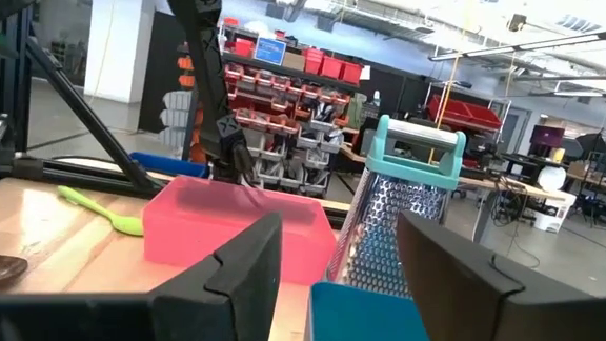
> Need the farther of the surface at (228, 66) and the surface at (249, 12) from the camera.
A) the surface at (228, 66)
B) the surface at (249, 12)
B
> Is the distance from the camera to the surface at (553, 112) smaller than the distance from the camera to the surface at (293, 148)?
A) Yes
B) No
B
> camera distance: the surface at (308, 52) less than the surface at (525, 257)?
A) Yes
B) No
A
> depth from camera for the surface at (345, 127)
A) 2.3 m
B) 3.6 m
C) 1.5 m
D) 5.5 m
A
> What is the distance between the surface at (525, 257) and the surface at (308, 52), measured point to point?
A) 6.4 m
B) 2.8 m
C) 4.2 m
B
